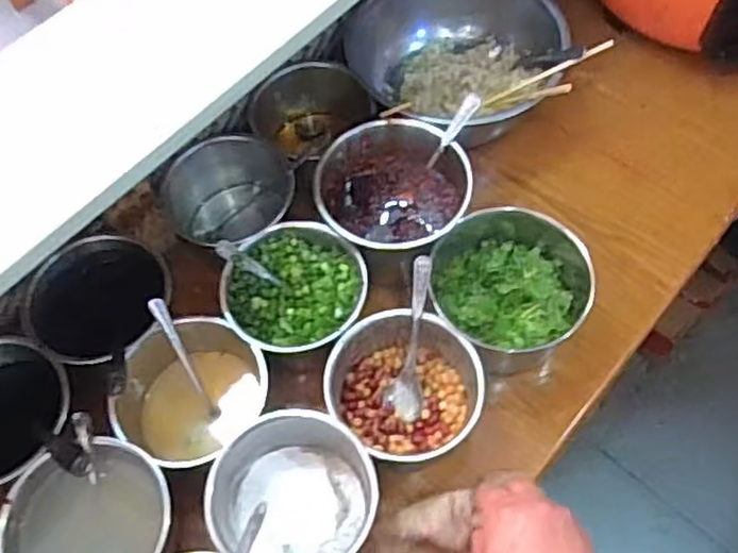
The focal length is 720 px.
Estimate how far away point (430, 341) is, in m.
0.606
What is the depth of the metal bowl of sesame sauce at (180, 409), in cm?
66.1
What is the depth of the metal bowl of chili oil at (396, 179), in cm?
71.6
